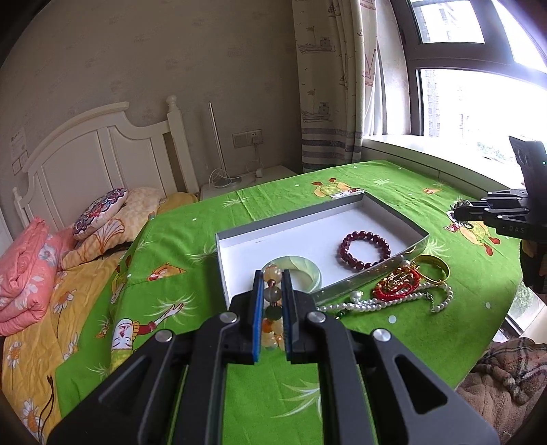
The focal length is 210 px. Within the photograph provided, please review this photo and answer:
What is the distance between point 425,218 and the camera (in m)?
0.334

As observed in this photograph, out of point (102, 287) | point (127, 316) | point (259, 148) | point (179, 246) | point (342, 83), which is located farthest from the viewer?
point (259, 148)

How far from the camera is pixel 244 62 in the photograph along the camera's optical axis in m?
0.937

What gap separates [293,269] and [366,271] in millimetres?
97

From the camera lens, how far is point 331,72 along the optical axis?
0.781 metres

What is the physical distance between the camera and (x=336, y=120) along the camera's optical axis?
2.926ft

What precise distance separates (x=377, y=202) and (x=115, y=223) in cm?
95.3

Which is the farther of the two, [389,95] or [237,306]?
[389,95]

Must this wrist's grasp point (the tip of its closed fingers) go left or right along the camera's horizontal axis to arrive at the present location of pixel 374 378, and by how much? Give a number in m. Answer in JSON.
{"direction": "right", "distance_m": 0.035}

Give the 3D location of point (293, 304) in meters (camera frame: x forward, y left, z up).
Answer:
(0.090, -0.009, -0.035)

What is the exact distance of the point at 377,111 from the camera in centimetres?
77.9

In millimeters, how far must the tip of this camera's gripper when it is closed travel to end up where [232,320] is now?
56

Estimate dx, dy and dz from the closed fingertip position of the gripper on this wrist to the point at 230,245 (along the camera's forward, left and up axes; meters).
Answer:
(0.213, 0.070, 0.001)

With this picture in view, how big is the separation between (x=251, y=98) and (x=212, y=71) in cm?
28.8

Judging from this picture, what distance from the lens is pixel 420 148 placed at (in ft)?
1.871

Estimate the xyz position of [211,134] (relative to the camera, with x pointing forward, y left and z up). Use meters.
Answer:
(1.089, 0.349, 0.515)

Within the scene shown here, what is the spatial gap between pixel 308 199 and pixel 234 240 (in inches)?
8.18

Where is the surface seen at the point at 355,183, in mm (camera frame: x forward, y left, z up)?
(512, -213, 108)

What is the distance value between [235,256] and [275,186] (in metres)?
0.289

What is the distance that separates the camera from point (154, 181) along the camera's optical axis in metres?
1.063

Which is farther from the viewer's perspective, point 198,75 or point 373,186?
point 198,75

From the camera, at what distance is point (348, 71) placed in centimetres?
63.2

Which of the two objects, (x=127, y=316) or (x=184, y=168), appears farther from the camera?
(x=184, y=168)

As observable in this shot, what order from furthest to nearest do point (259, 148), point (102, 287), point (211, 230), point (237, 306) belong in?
point (259, 148)
point (102, 287)
point (211, 230)
point (237, 306)

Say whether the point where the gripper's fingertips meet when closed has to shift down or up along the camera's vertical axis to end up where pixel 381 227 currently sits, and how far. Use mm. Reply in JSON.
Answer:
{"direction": "up", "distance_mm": 32}

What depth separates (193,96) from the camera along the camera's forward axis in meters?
0.954

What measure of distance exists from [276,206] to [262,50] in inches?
42.84
